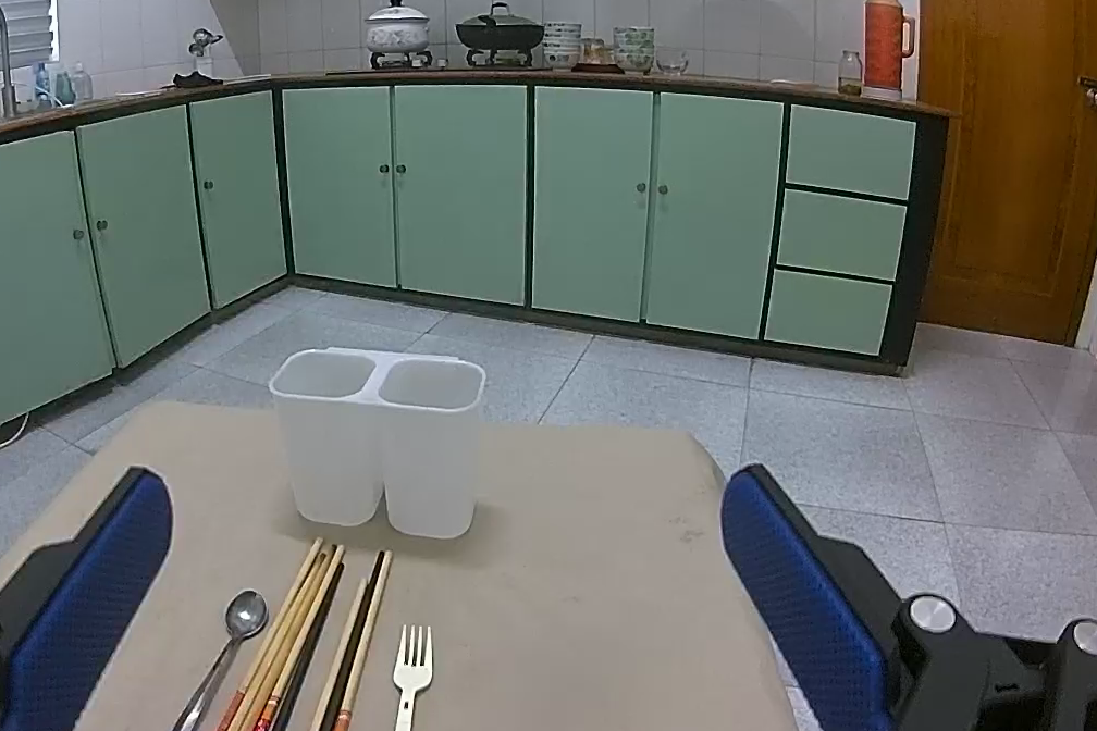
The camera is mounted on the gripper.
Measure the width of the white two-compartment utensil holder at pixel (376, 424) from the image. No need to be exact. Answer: Around 6 in.
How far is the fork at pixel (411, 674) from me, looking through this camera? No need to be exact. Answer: Around 14 in.
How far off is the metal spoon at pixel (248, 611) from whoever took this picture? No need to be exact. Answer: Around 16 in.
